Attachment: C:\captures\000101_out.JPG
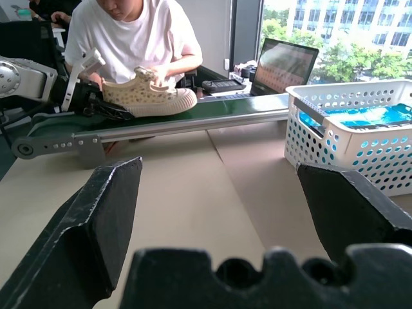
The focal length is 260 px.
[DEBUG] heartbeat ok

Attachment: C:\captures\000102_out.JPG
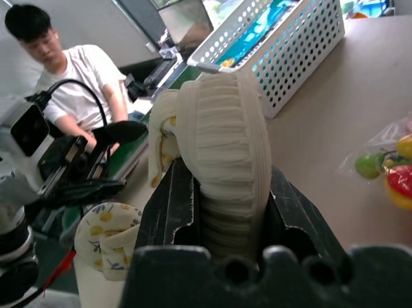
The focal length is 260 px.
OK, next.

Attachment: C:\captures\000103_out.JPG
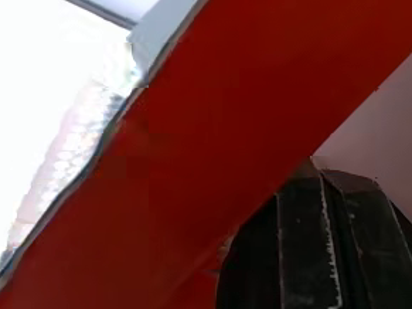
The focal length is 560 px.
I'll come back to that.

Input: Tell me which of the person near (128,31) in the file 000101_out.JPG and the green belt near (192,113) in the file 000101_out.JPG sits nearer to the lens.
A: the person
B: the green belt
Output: B
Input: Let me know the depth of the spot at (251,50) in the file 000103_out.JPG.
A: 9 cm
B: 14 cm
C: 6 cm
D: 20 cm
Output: C
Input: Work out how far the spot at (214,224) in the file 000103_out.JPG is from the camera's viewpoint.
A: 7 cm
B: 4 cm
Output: A
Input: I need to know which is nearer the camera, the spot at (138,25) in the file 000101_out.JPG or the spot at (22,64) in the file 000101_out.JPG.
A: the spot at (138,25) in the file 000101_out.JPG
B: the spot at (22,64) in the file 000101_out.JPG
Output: B
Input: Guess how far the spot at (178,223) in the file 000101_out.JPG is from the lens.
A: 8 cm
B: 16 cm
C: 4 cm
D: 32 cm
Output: D
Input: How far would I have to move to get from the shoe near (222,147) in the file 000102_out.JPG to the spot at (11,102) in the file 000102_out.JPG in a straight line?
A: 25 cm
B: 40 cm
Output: A
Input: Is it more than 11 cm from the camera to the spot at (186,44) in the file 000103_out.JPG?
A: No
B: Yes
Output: A
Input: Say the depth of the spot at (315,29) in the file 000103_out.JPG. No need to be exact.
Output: 6 cm.
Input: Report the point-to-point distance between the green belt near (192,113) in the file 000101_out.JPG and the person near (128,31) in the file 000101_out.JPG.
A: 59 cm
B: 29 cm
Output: A
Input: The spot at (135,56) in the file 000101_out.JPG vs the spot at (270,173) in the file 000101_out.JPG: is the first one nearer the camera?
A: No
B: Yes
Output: A
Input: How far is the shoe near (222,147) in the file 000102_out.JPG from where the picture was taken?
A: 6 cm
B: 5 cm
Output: A
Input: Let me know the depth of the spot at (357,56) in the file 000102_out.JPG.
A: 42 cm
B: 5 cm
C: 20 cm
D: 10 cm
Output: A
